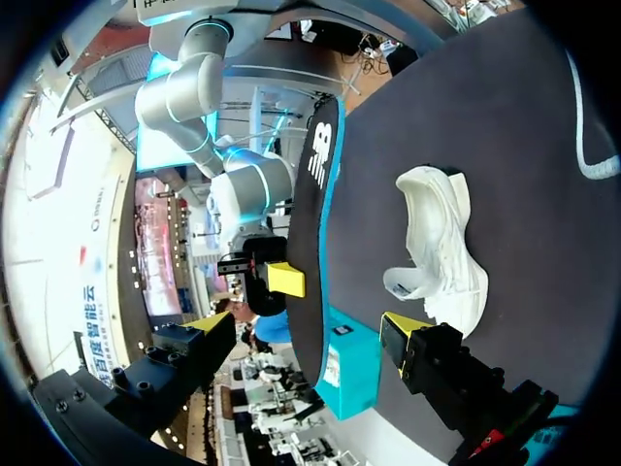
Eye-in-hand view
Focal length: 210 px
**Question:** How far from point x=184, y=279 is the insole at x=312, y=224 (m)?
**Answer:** 7.145

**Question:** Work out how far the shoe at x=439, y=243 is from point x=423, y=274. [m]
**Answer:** 0.057

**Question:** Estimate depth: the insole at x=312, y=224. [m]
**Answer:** 0.148

